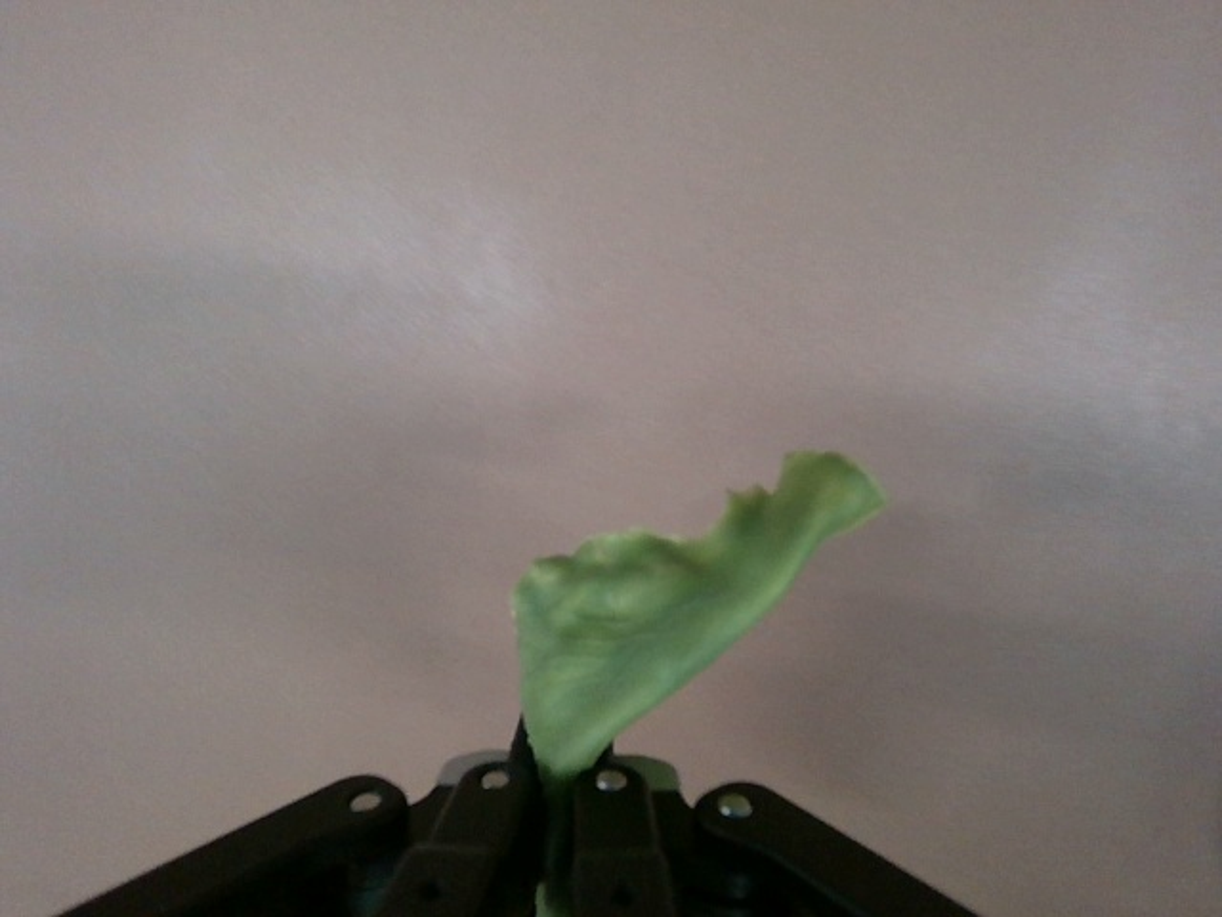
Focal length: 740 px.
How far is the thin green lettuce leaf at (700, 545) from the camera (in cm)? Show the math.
True size ≈ 6.7 cm
Edge pixels: (521, 699), (810, 452)
Size in pixels = sqrt((810 - 521)^2 + (699 - 452)^2) = 380 px
Distance = focal length * true size / size in pixels = 740 * 6.7 / 380 = 13.0 cm
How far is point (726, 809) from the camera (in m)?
0.110
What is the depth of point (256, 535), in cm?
30.8
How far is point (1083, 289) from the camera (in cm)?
25.5
